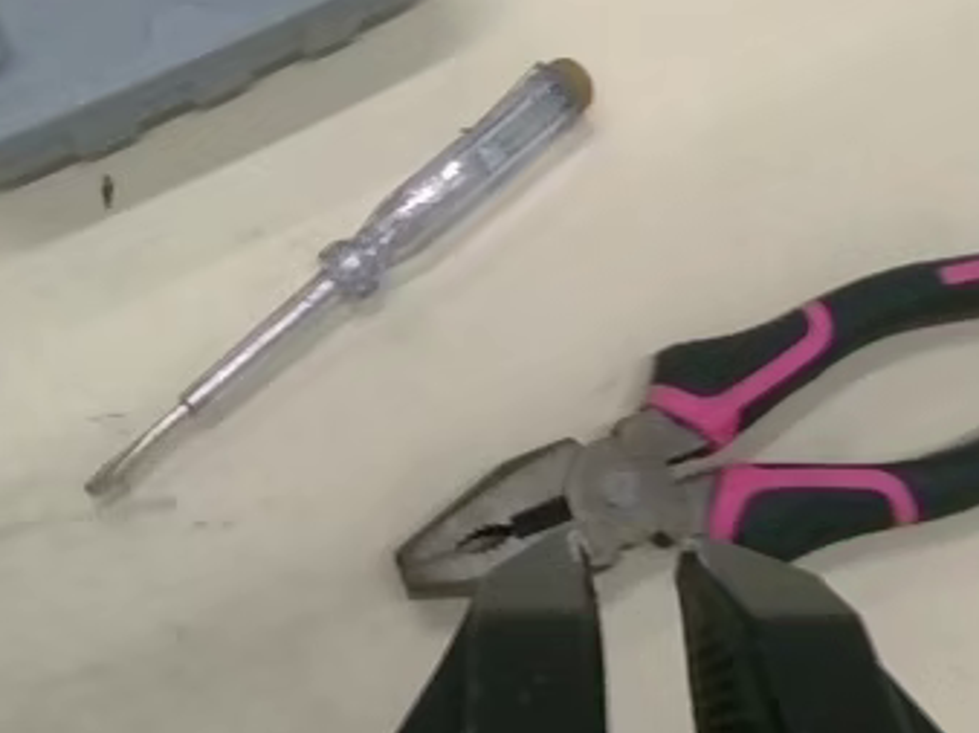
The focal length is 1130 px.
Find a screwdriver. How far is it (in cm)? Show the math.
Position in the image: (551, 99)
Edge pixels: (97, 497), (583, 72)
Span in the image = √((583 - 97)² + (497 - 72)²) = 646 px
True span ≈ 13.1 cm
Depth = focal length · true span / span in the image = 1130 · 13.1 / 646 = 22.9 cm
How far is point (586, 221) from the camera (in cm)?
24.2
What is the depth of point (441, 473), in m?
0.225
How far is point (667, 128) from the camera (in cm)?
25.0
